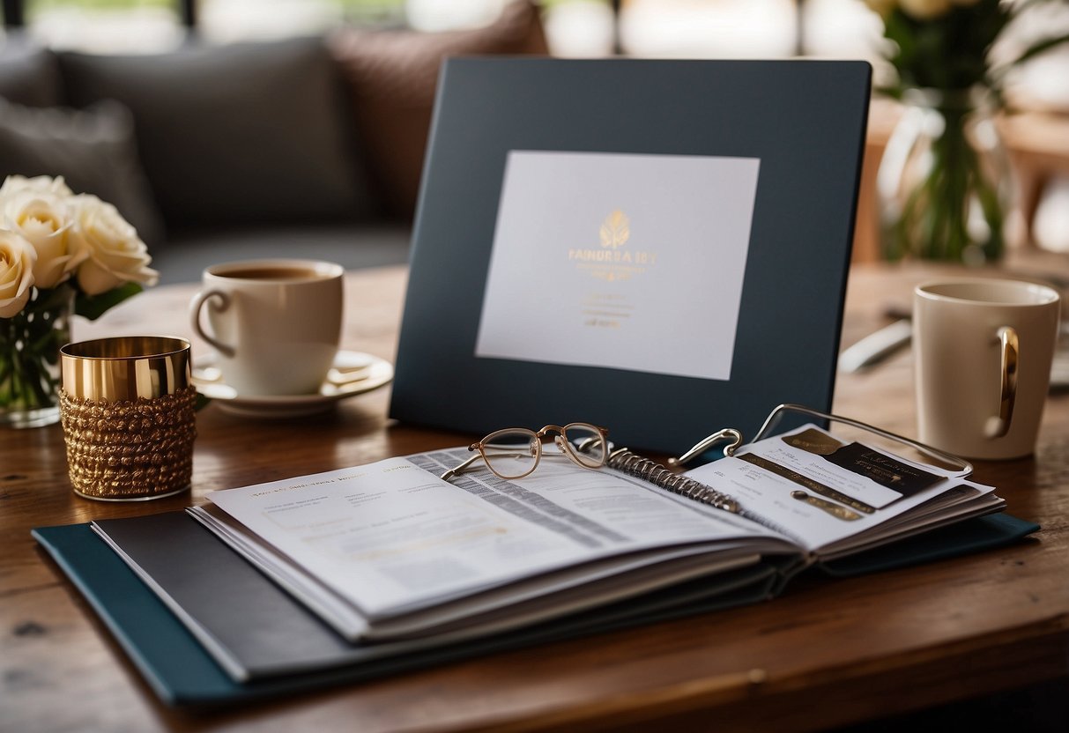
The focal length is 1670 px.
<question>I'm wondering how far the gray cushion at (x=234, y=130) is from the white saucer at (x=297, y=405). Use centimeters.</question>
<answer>153.4</answer>
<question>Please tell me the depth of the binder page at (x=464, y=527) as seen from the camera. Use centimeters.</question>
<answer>79.8</answer>
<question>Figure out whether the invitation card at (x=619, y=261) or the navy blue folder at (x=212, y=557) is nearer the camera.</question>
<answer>navy blue folder</answer>
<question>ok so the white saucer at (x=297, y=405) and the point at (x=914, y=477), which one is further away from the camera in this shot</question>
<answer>white saucer at (x=297, y=405)</answer>
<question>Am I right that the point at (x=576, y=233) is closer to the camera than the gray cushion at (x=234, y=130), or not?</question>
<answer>yes</answer>
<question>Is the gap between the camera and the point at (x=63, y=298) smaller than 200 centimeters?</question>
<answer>yes</answer>
